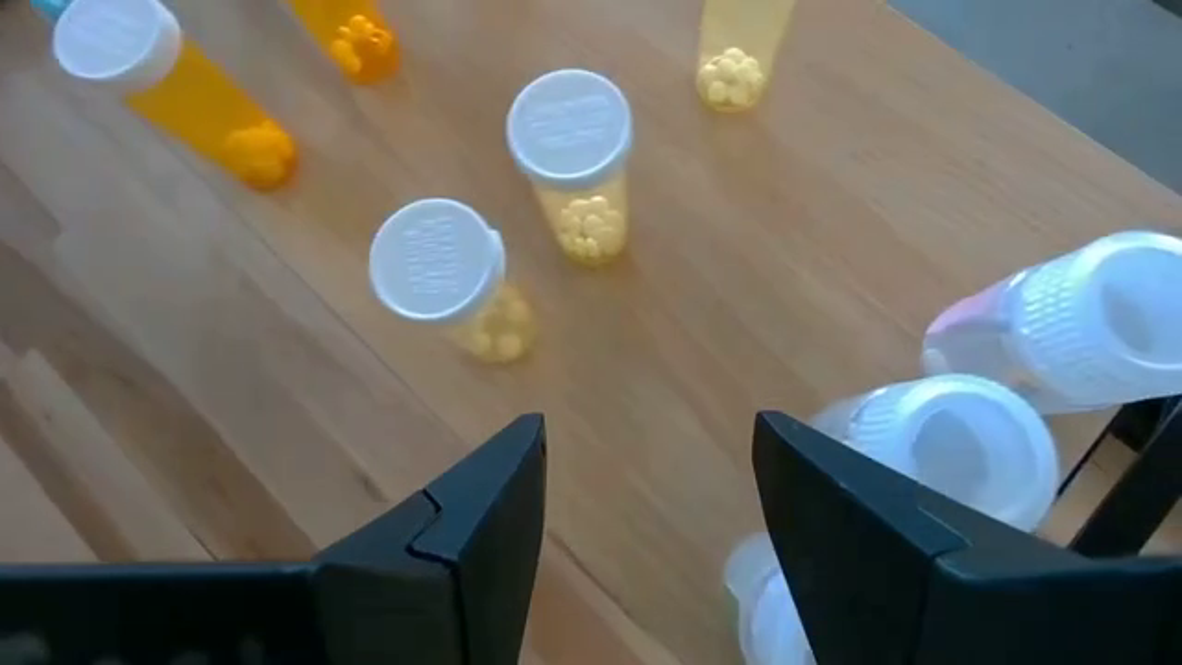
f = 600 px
(1) Suppose the yellow bottle at pixel (351, 30) and the white cap at pixel (567, 126) switched positions. On which side of the yellow bottle at pixel (351, 30) would the white cap at pixel (567, 126) then be, right or left?
a. right
b. left
Solution: b
(2) Suppose the yellow bottle at pixel (351, 30) and the white cap at pixel (567, 126) swapped spots. In the image, which side of the white cap at pixel (567, 126) would the yellow bottle at pixel (351, 30) then be on: left or right?
a. left
b. right
Solution: b
